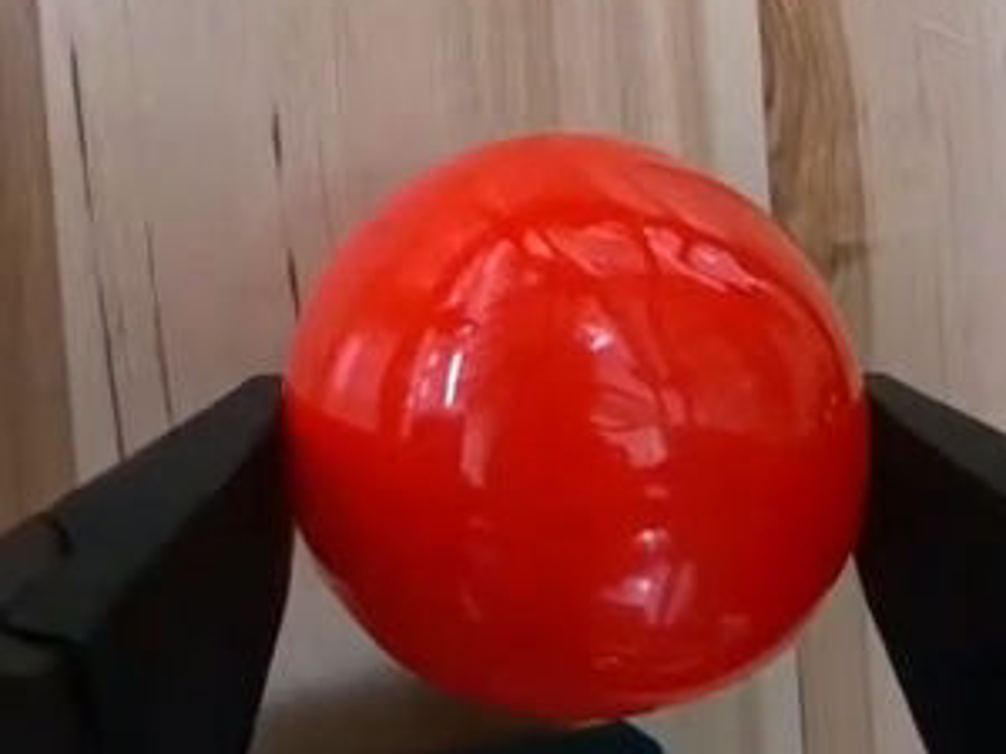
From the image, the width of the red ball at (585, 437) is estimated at 5.1cm.
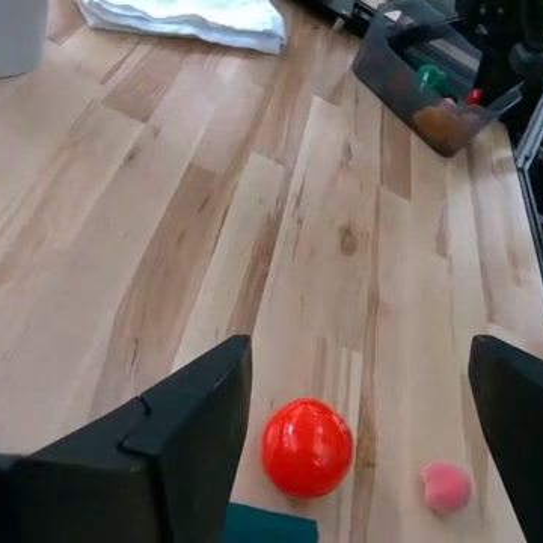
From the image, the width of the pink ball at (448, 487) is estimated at 3.2cm.
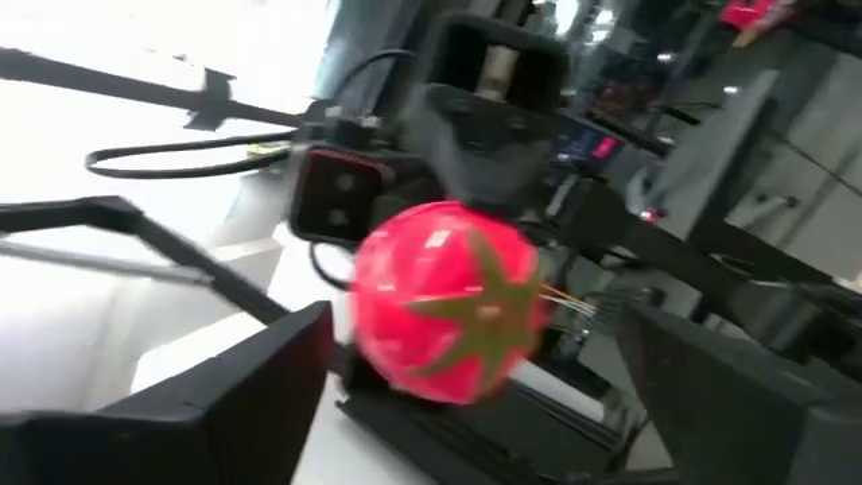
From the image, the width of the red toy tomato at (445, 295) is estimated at 4.7cm.
